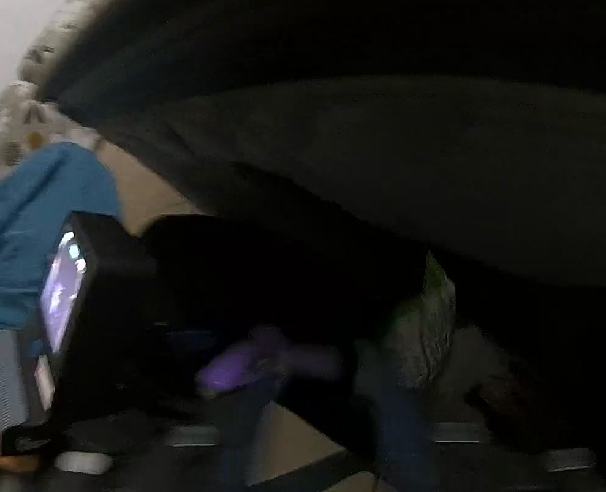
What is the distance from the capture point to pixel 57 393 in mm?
127

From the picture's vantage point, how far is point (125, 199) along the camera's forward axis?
0.85 metres

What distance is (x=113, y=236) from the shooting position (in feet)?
0.51

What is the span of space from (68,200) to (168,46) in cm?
79.8

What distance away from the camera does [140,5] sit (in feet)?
0.35

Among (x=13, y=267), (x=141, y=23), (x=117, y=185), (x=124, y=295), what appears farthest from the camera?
(x=117, y=185)

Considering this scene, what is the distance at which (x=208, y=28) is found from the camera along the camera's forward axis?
109 millimetres

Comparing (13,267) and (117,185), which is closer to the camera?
(13,267)

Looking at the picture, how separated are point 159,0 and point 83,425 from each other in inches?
7.03

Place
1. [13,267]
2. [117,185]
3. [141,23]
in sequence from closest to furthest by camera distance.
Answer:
[141,23], [13,267], [117,185]

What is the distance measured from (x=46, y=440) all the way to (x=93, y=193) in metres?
0.80

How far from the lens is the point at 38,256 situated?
67.8 centimetres

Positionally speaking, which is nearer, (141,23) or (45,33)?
(141,23)

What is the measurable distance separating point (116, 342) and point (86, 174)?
834 mm

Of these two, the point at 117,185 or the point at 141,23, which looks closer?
the point at 141,23

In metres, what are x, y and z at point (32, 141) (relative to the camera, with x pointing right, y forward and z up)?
(-0.910, 0.989, 0.364)

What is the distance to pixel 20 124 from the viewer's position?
0.95 m

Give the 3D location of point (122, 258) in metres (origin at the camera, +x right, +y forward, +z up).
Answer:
(-0.074, 0.141, -0.004)

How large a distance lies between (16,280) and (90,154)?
383 mm

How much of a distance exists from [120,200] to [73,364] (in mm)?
801

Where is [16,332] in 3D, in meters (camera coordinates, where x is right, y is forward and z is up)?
(-0.157, 0.156, -0.043)

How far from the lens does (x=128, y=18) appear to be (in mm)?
118

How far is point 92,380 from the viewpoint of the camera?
140mm
